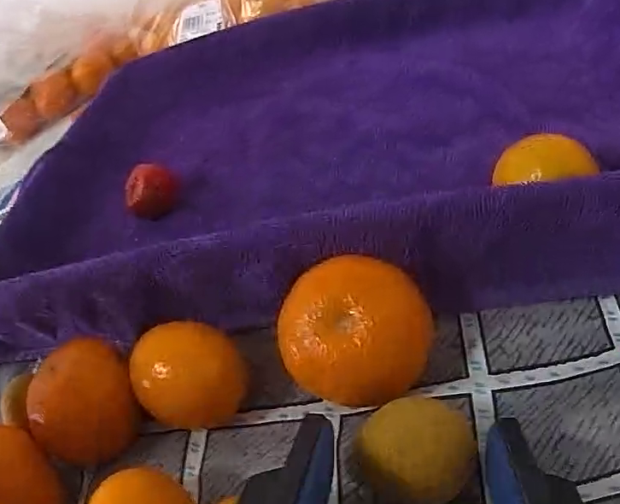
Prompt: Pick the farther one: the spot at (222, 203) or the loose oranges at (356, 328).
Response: That's the spot at (222, 203).

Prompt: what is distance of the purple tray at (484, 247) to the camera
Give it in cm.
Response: About 13.5 cm.

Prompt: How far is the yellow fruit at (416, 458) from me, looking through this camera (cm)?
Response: About 10.3 cm from the camera.

